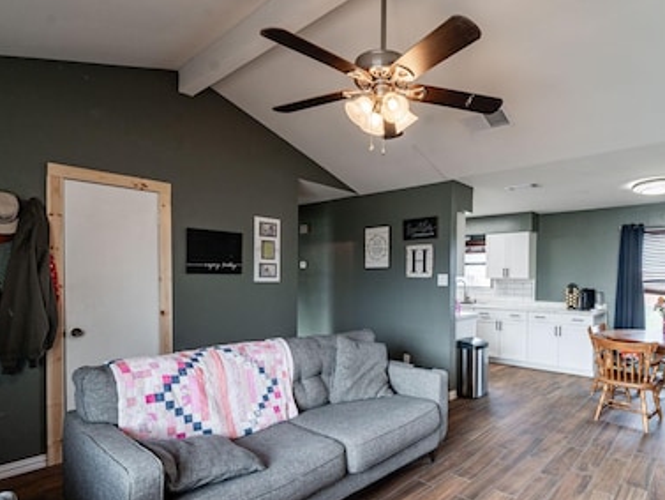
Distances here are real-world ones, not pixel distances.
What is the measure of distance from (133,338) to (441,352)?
9.31ft

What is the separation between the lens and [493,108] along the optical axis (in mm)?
2134

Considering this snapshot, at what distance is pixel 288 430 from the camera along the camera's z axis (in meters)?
2.32

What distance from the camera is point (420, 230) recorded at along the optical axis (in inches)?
177

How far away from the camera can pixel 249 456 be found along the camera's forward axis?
1.87m

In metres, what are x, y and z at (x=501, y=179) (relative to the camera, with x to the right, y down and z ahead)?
(1.81, -0.73, 4.10)

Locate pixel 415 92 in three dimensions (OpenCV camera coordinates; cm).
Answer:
(44, -78, 209)

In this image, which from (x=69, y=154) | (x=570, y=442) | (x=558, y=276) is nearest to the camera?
(x=570, y=442)

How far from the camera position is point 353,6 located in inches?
107

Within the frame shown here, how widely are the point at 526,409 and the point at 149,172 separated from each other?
4.03 m

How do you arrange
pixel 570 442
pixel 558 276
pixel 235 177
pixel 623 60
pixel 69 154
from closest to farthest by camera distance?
pixel 623 60, pixel 570 442, pixel 69 154, pixel 235 177, pixel 558 276

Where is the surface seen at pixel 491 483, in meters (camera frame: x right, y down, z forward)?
(1.02, 1.49, 2.30)

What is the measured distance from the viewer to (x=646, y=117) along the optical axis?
2.62 m

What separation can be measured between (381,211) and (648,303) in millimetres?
3853

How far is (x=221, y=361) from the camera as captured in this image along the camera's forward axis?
252 centimetres

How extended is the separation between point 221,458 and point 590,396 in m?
3.89

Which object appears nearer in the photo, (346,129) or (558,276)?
(346,129)

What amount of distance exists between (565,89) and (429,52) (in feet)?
4.80

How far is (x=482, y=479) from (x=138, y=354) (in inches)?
110

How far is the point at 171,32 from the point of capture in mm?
3154

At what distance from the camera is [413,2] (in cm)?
256

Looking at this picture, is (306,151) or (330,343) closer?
(330,343)

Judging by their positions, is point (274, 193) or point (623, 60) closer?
point (623, 60)
